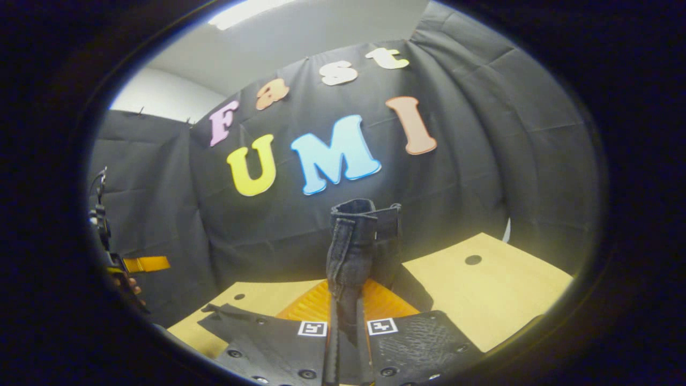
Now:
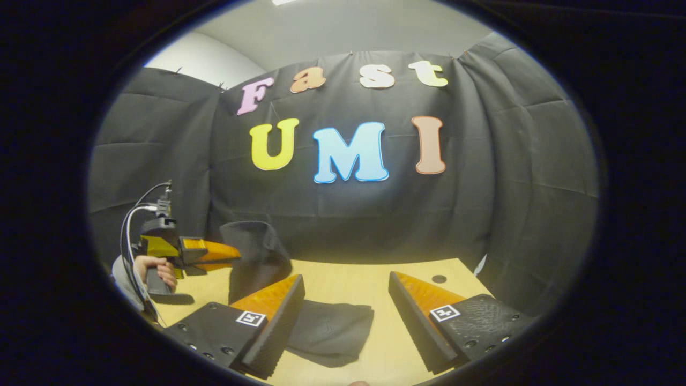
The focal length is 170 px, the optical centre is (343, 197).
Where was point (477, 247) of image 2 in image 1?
[498, 215]
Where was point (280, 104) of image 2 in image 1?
[250, 124]
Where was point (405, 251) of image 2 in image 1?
[426, 242]
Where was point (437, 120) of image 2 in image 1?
[411, 99]
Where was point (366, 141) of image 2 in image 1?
[347, 137]
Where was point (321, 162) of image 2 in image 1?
[306, 171]
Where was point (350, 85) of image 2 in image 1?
[315, 87]
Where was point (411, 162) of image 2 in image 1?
[399, 146]
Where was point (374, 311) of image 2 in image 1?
hidden
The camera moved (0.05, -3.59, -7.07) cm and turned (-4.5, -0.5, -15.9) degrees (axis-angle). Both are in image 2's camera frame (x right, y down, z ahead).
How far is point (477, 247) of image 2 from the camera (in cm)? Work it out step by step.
In image 1: (498, 215)
Lens distortion: too large to triangulate
Estimated depth ≈ 64.8 cm
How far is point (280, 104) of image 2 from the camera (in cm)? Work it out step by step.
In image 1: (250, 124)
Lens distortion: too large to triangulate
Estimated depth ≈ 78.4 cm
